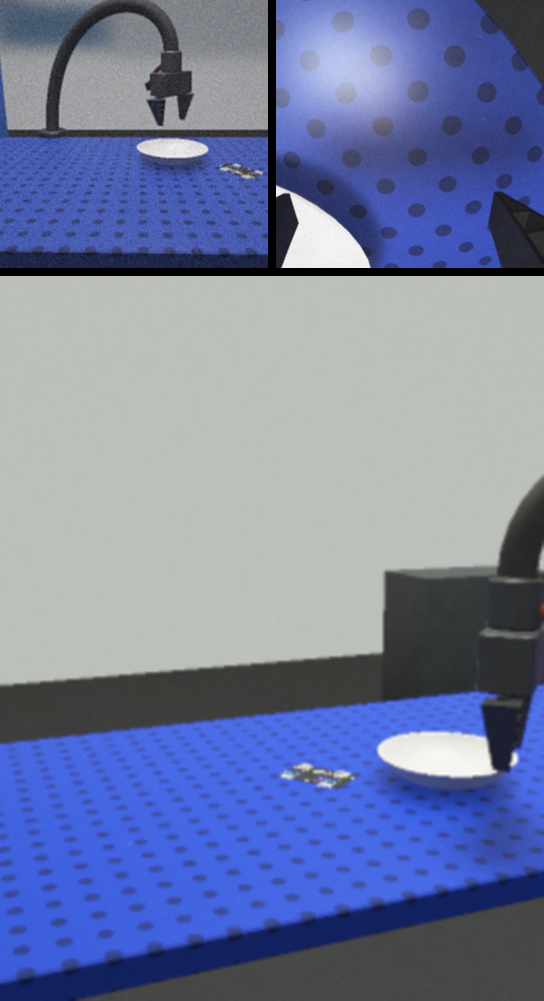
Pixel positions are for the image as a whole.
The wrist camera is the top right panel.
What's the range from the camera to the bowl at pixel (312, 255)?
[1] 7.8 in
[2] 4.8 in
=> 1
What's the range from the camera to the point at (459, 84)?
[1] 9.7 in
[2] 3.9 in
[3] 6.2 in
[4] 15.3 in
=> 3
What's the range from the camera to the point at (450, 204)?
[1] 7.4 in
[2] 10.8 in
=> 1
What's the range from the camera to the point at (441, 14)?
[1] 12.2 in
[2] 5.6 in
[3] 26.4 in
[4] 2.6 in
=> 2
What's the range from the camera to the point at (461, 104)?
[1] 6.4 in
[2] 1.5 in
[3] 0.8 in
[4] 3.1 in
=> 1
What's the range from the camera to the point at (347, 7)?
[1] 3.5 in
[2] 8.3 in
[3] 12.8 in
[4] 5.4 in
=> 4
